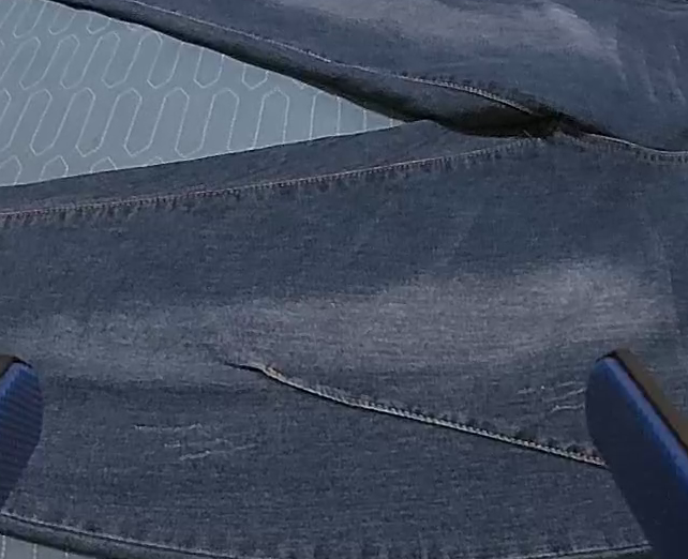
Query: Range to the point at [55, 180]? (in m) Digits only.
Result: 0.405
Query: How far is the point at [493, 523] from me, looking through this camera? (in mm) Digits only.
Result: 297
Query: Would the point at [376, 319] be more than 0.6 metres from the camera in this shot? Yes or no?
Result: No.
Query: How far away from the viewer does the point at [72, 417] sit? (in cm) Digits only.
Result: 32.2
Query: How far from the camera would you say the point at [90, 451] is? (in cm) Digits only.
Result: 31.3
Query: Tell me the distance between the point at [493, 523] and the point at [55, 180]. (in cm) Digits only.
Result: 33.8
